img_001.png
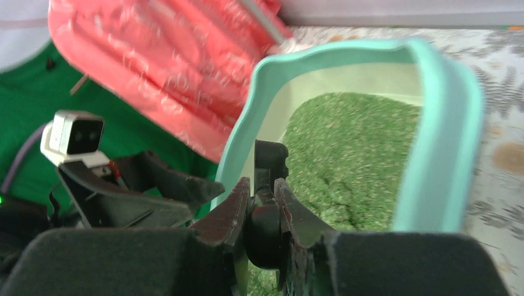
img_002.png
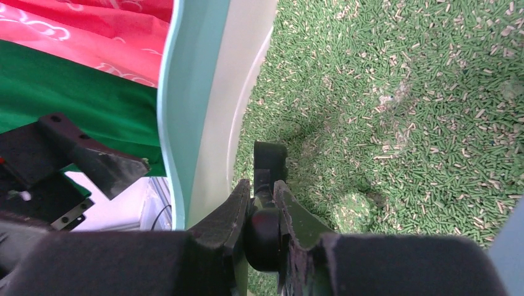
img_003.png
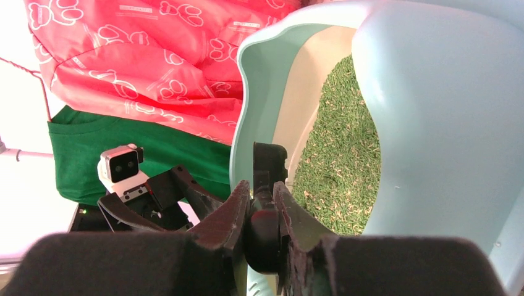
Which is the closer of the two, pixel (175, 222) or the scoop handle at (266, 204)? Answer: The scoop handle at (266, 204).
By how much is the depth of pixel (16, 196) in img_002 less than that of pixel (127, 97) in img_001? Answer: 16.7 cm.
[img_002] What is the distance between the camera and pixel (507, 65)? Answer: Approx. 17.9 cm.
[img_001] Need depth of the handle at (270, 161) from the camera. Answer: Approx. 20.2 cm.
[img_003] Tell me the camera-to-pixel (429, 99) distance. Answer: Approx. 11.2 cm.
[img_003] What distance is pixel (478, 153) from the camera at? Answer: Approx. 12.1 cm.
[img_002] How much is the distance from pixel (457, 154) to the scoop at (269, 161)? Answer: Approx. 13.9 cm.
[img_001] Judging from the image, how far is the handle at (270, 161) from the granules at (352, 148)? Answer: Approx. 27.9 cm.
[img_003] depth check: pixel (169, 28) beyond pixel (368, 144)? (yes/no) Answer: Yes.
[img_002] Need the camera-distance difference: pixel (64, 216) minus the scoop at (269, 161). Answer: Approx. 3.6 cm.
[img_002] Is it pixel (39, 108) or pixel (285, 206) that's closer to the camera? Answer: Pixel (285, 206).
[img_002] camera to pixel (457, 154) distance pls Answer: Approx. 19.6 cm.
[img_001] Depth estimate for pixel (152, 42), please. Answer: Approx. 39.9 cm.
